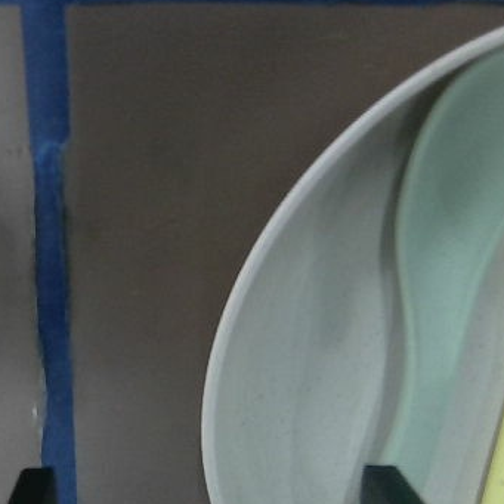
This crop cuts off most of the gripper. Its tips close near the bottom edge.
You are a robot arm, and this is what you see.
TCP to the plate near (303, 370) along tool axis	5.0 cm
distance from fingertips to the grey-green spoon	11.2 cm
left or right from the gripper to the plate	right
